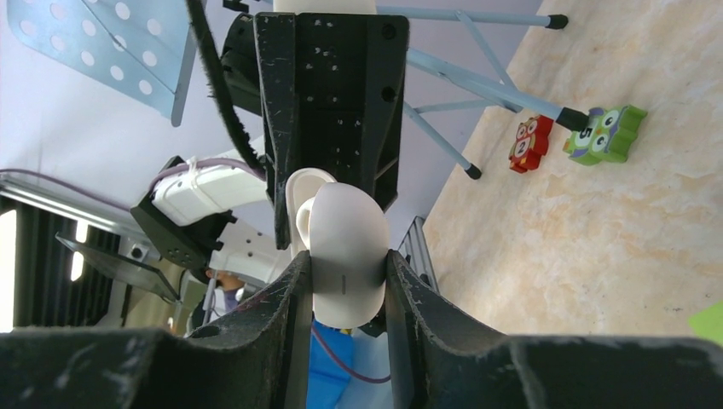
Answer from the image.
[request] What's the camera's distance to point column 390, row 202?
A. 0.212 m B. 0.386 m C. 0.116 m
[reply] A
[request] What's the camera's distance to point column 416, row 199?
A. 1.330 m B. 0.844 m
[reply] B
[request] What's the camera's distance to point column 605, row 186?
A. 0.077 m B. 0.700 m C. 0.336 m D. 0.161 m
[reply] C
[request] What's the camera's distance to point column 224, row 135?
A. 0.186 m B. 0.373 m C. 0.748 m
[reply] C
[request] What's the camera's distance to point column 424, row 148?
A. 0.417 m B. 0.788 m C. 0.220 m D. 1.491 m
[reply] B
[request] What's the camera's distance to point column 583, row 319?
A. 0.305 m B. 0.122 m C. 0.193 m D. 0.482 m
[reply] A
